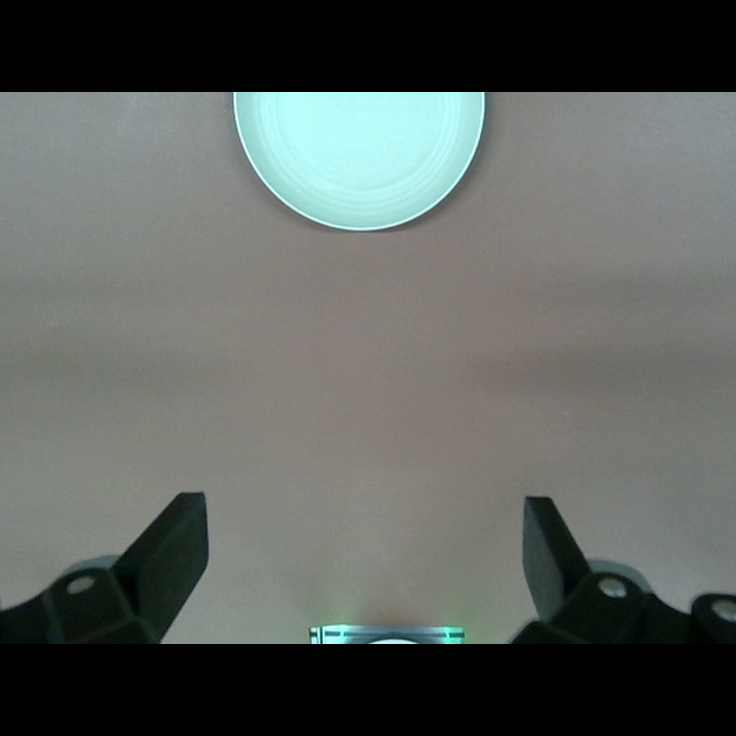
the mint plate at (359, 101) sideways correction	left by 2.9 cm
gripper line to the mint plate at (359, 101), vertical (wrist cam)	up by 21.8 cm
